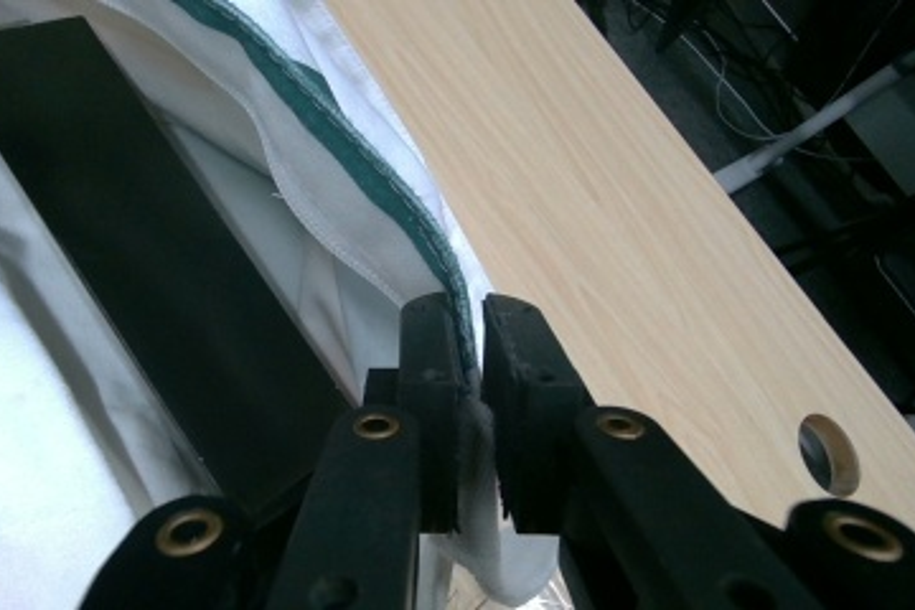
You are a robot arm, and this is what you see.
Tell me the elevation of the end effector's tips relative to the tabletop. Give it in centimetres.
approx. 14.1 centimetres
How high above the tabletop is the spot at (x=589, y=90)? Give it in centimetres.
approx. 0.0 centimetres
